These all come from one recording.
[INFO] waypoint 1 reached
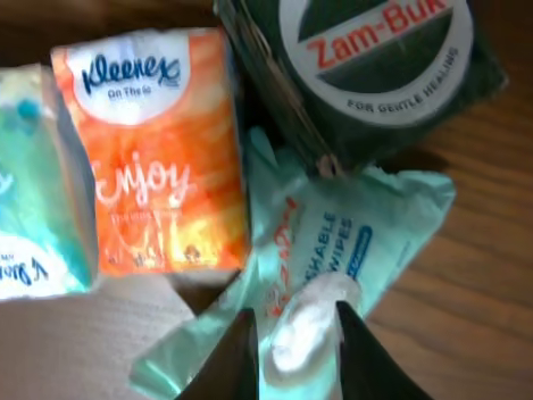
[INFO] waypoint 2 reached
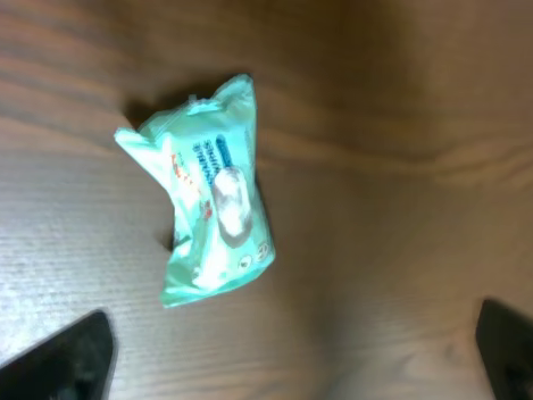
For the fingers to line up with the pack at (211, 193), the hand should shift 3.9 centimetres left.
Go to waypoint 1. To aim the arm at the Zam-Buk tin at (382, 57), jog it 2.6 centimetres right and 6.6 centimetres up.
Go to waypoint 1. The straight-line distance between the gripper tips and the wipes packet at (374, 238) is 4.4 centimetres.
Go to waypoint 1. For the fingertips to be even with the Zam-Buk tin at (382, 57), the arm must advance 3.6 centimetres.
